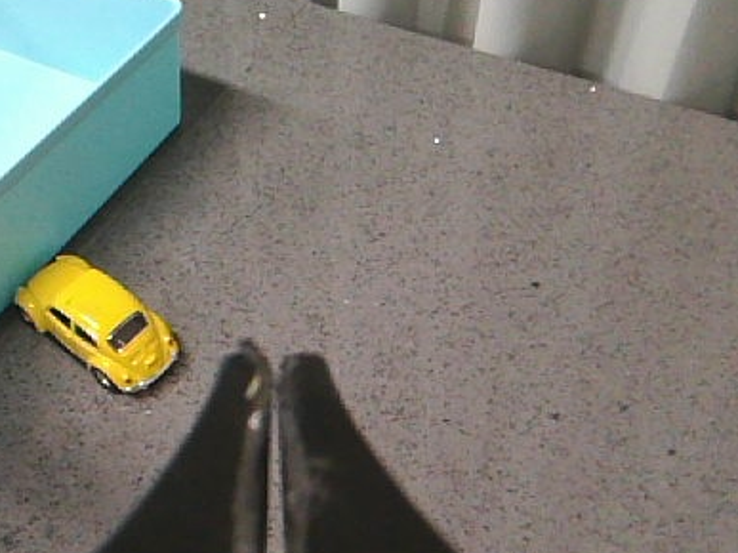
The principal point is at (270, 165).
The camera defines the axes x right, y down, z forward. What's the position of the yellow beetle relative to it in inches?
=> (-4.5, 3.0, 20.9)
